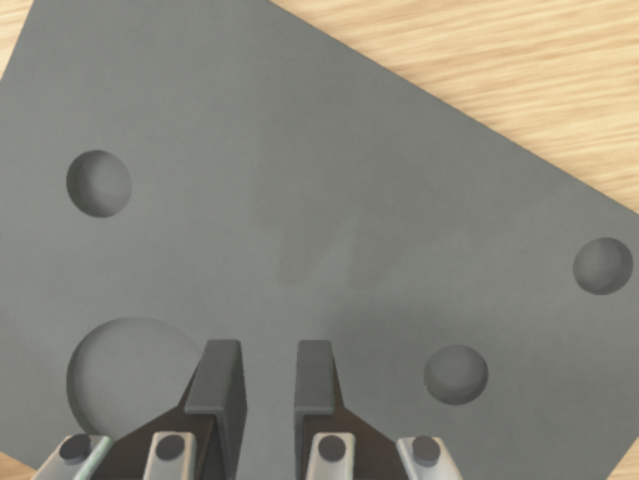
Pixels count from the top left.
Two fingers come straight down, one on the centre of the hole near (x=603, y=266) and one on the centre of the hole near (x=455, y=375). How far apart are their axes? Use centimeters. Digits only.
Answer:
5.1
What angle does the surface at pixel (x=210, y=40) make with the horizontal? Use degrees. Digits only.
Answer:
0
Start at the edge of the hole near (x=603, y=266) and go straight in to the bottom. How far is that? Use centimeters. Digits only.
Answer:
0.5
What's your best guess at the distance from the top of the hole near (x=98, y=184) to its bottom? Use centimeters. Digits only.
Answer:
0.6
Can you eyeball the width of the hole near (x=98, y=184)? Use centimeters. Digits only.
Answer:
1.9
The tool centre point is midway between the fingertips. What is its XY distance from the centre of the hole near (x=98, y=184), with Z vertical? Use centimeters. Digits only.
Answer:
6.9
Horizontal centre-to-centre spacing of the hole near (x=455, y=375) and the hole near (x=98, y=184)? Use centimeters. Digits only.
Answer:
11.8
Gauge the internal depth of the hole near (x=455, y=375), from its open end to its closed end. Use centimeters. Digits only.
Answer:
0.4
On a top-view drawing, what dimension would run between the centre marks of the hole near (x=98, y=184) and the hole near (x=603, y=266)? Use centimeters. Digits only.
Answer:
14.5
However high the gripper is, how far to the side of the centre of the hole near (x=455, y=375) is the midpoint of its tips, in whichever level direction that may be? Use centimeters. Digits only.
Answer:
5.2
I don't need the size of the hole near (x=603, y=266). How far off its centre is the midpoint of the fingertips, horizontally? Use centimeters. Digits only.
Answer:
9.2
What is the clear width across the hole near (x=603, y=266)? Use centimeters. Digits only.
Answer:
1.7
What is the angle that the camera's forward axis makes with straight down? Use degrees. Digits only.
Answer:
8
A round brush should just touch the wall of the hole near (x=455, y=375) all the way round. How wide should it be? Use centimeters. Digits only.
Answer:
1.9
